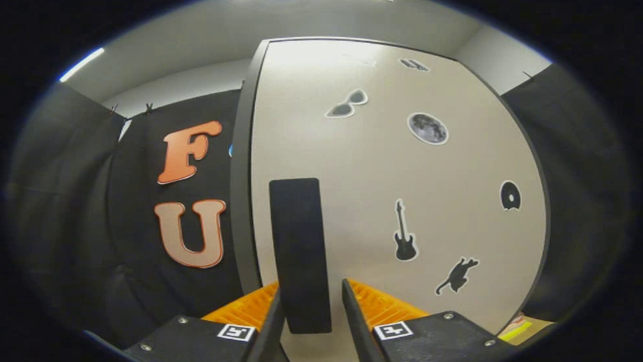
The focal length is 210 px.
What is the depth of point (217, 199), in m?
0.699
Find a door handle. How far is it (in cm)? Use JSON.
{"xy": [299, 255], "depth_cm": 12.7}
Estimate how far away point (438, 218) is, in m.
0.165
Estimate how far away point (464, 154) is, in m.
0.180
